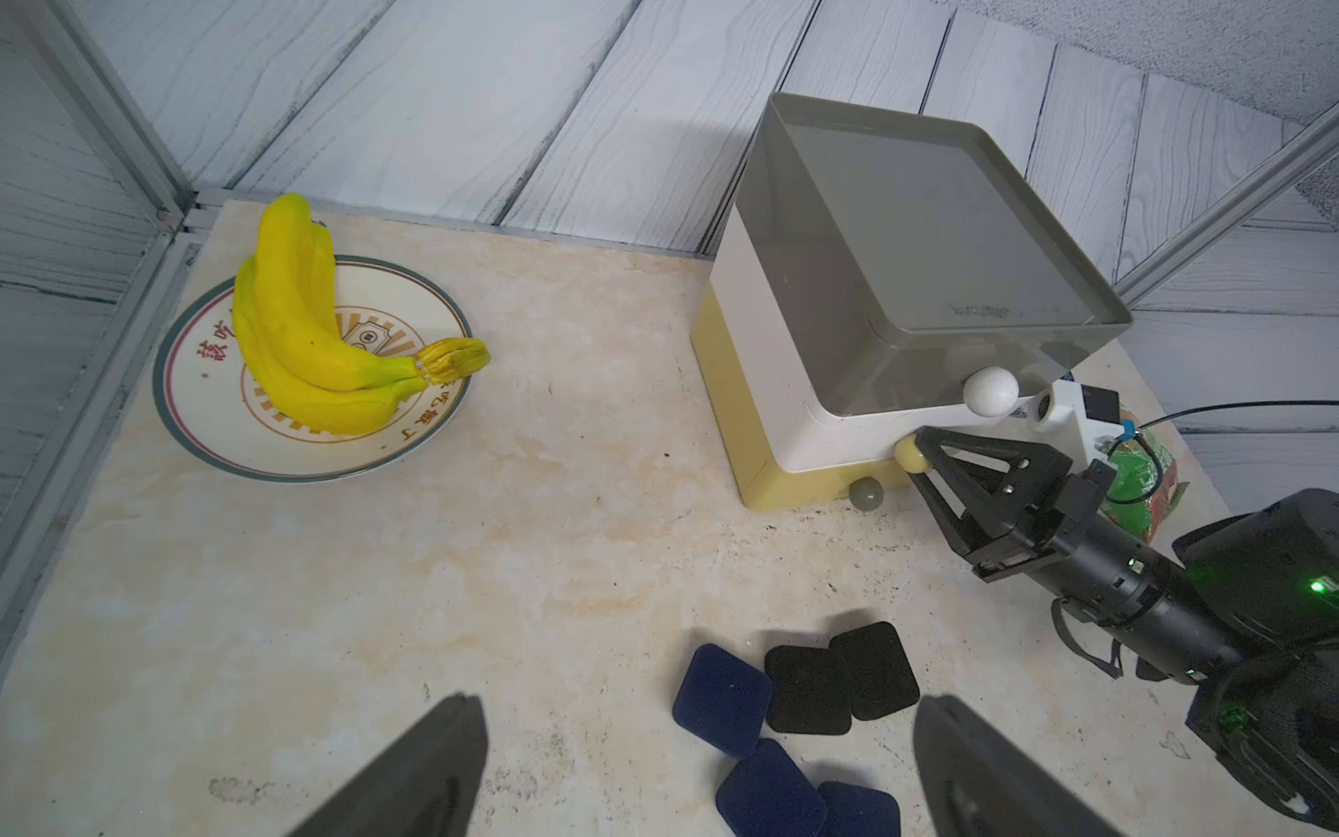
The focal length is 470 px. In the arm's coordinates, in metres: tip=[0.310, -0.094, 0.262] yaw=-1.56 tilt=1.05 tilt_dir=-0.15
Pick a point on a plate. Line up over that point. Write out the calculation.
Plate: at (392, 312)
Going straight down, the gripper lands at: (581, 737)
Gap right in the picture ~ -0.191 m
Gap up in the picture ~ 0.285 m
Picture right, in the arm's axes = (cos(yaw), sin(yaw)) = (cos(-1.56), sin(-1.56)) = (0.011, -1.000)
Picture up, in the arm's axes = (-sin(yaw), cos(yaw)) = (1.000, 0.011)
Move = gap right * picture right + gap up * picture up = -0.191 * (0.011, -1.000) + 0.285 * (1.000, 0.011) = (0.283, 0.194) m
Goal = tip + move = (0.310, -0.094) + (0.283, 0.194) = (0.593, 0.100) m
Length of the move = sqrt(0.283**2 + 0.194**2) = 0.343 m
Lined up to begin with (within 0.02 m)? 0.343 >= 0.02, so no
